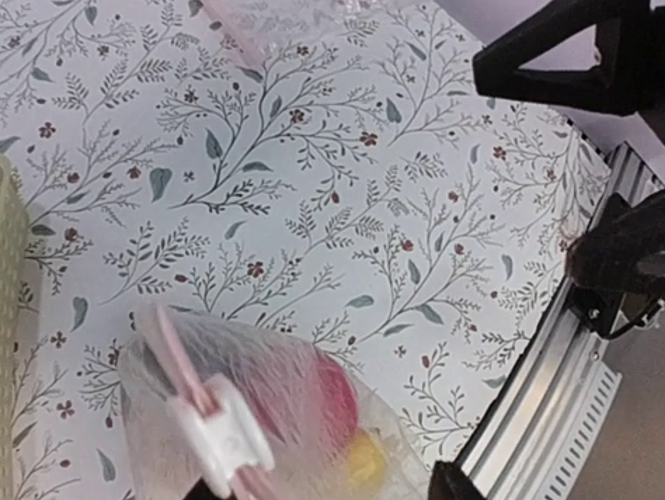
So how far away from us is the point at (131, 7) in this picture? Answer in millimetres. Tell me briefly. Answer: The point at (131, 7) sits 452 mm from the camera.
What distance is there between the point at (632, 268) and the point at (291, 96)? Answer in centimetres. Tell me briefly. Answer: The point at (291, 96) lies at a distance from the point at (632, 268) of about 42 cm.
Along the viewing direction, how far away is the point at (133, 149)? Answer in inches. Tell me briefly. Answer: The point at (133, 149) has a depth from the camera of 16 in.
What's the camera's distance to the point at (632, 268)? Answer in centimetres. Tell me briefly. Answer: The point at (632, 268) lies at roughly 9 cm from the camera.
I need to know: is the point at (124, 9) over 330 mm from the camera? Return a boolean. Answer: true
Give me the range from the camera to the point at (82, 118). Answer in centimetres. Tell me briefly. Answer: In camera coordinates, the point at (82, 118) has a depth of 39 cm.
